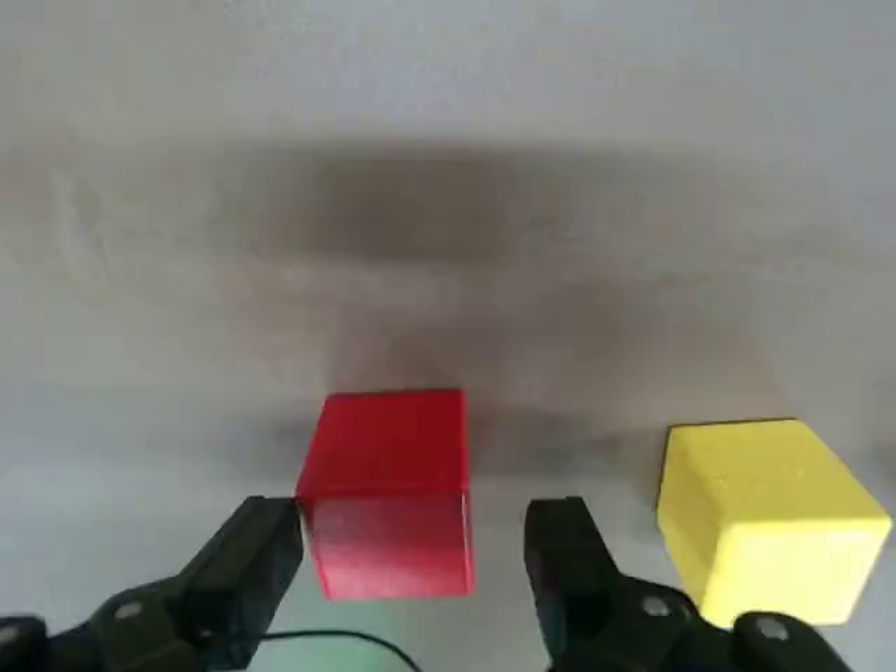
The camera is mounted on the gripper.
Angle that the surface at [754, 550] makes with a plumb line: 87°
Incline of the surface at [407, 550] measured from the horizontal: 1°
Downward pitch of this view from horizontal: 62°
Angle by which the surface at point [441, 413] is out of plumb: 2°
